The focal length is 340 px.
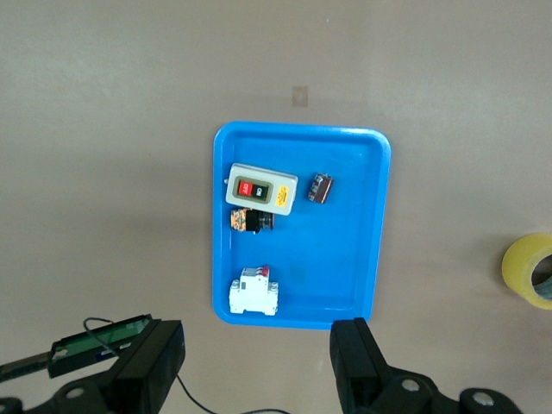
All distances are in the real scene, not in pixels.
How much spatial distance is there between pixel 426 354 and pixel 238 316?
0.346 m

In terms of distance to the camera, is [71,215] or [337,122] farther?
[71,215]

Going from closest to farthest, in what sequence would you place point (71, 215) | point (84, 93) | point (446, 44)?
point (446, 44), point (84, 93), point (71, 215)

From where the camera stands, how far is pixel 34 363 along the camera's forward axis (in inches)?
14.36

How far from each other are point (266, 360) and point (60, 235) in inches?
16.63

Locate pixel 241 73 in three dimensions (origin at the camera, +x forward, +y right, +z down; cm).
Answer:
(49.7, -5.5, -20.5)

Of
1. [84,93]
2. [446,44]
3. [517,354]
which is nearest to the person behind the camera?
[446,44]

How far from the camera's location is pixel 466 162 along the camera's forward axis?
51.8 centimetres

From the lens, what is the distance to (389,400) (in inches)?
3.76

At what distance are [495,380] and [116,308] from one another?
700 mm

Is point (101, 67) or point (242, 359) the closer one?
point (101, 67)

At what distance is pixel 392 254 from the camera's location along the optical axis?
21.90 inches

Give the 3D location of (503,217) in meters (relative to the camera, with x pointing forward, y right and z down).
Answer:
(0.537, 0.364, 0.011)

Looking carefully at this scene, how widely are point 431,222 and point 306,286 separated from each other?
0.233 m

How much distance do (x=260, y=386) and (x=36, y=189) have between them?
0.524m

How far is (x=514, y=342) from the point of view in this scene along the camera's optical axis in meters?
0.588

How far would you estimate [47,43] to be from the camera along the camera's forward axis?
495 mm

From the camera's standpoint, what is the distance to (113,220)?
55.6cm

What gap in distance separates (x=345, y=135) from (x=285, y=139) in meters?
0.090

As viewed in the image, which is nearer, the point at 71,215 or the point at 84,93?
the point at 84,93

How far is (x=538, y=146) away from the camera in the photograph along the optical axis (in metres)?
0.508

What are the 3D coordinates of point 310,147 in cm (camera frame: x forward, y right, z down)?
(51.9, 4.9, -9.7)

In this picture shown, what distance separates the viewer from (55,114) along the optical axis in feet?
1.702
